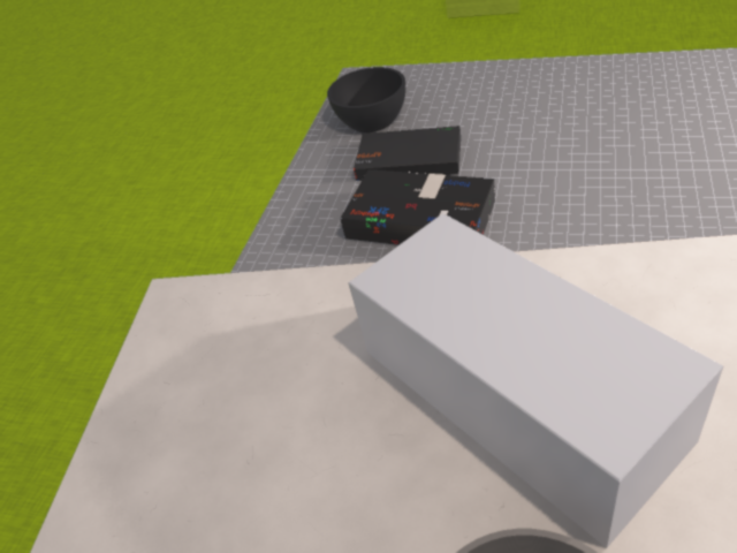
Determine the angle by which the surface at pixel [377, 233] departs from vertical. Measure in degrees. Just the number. 0
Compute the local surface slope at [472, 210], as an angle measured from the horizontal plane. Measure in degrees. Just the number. 0
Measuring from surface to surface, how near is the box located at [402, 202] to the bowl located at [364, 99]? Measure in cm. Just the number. 8.8
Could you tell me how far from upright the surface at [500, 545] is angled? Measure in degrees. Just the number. 1
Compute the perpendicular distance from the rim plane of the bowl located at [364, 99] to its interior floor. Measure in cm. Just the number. 3.7
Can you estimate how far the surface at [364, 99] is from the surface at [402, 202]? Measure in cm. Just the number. 21.7
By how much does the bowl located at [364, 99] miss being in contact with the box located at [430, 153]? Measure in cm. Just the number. 1.3
